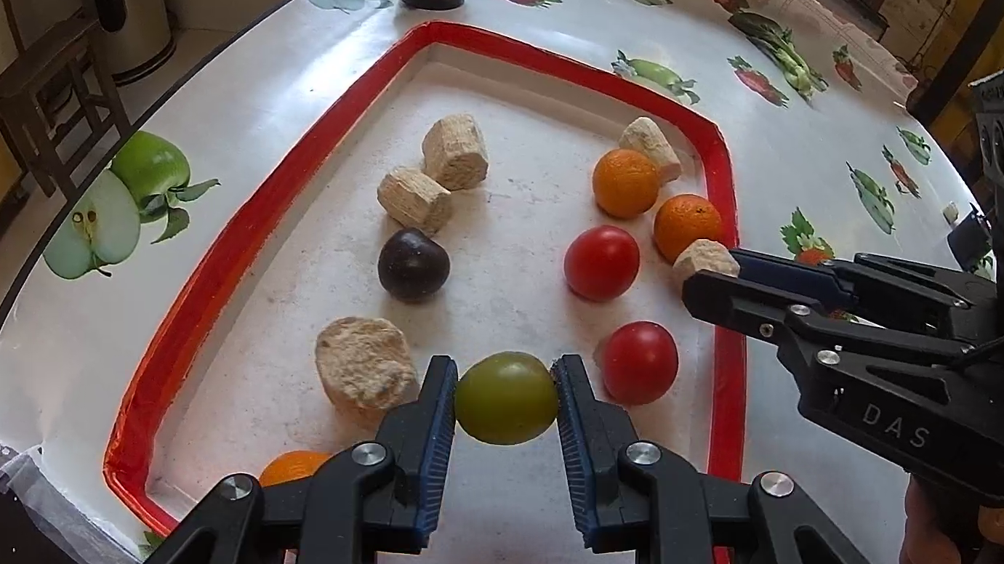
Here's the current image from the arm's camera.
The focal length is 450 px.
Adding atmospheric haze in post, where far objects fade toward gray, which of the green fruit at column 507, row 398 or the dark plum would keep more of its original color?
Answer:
The green fruit
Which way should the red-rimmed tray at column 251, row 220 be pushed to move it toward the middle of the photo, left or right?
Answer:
Right
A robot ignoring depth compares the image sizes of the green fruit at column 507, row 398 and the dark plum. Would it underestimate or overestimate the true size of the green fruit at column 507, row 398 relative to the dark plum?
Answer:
Overestimate
